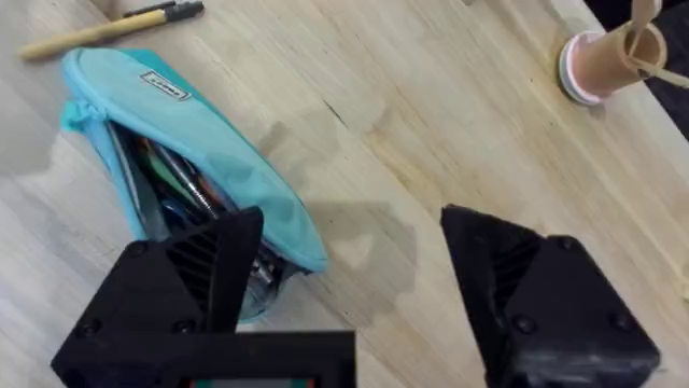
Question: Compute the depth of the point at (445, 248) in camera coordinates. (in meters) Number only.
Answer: 0.401

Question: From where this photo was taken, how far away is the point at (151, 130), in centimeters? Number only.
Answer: 24.5

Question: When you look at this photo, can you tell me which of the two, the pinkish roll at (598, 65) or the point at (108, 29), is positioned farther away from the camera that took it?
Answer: pinkish roll at (598, 65)

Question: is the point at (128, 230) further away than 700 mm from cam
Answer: No.

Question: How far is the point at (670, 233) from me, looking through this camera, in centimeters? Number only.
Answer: 48.2

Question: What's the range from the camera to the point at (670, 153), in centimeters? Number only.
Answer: 48.5

